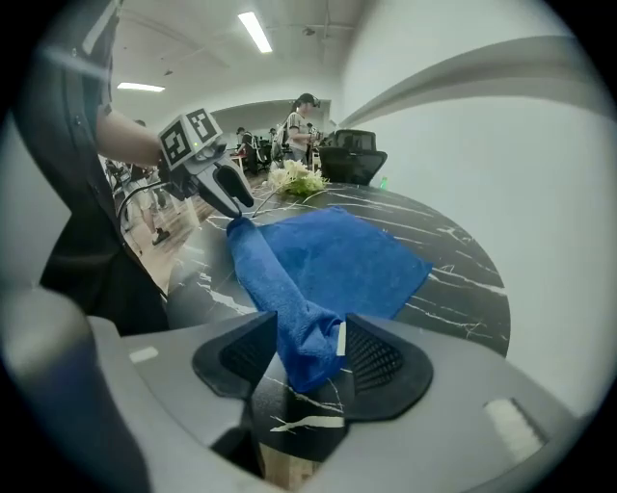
camera range to the point at (382, 289) - 7 inches
nearest pick (the point at (426, 129), the point at (442, 295)) - the point at (442, 295)
the point at (382, 289) ↔ the point at (216, 230) distance - 15 inches
which nearer the point at (335, 150) vs the point at (223, 168) - the point at (223, 168)
far object the point at (216, 230) vs the point at (194, 299) - the point at (216, 230)
distance between the point at (426, 129) and the point at (442, 295) - 48 inches
